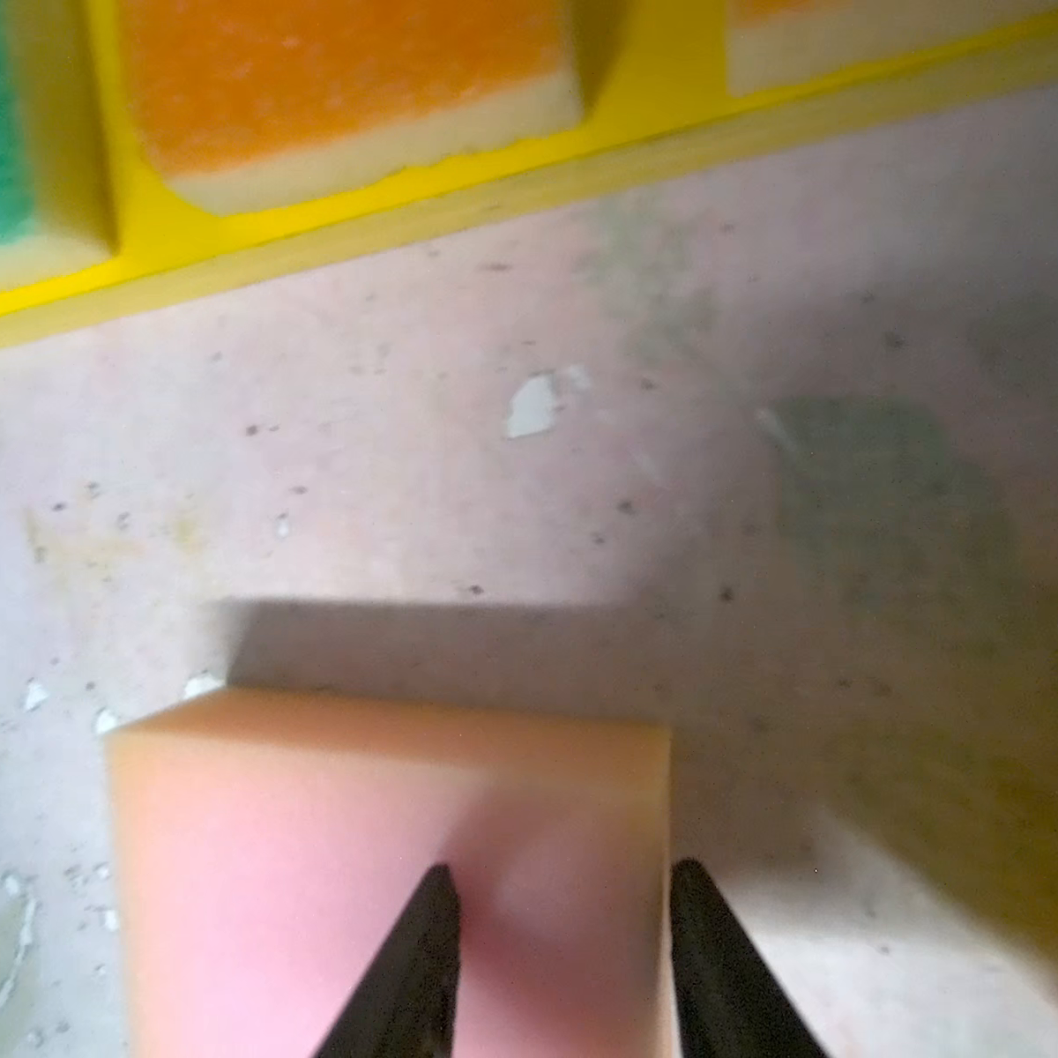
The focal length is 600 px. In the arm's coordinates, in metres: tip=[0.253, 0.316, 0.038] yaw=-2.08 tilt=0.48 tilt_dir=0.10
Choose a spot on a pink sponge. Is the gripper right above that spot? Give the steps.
Pink sponge: at (292, 871)
Where the gripper would land: (550, 895)
Gap right in the image ≈ -0.041 m
Gap up in the image ≈ 0.002 m
Image right, in the arm's axes = (cos(yaw), sin(yaw)) = (cos(-2.08), sin(-2.08)) = (-0.487, -0.873)
Image up, in the arm's axes = (-sin(yaw), cos(yaw)) = (0.873, -0.487)
Move = gap right × image right + gap up × image up = -0.041 × (-0.487, -0.873) + 0.002 × (0.873, -0.487) = (0.022, 0.035) m
Target = tip + move = (0.253, 0.316) + (0.022, 0.035) = (0.275, 0.351) m
Distance to move = √(0.022² + 0.035²) = 0.041 m
Lined up (within 0.02 m)? 0.041 ≥ 0.02, so no
